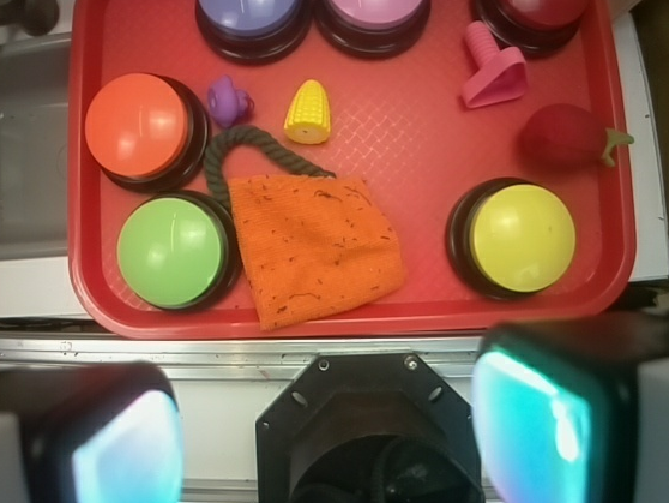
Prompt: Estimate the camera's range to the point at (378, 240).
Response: 26.7 centimetres

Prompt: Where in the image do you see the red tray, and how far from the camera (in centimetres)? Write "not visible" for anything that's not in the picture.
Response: (425, 156), 29.2 centimetres

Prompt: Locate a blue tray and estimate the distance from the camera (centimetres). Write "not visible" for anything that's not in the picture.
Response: not visible

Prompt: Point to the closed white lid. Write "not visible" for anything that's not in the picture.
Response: not visible

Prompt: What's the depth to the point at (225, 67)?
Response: 29.2 centimetres

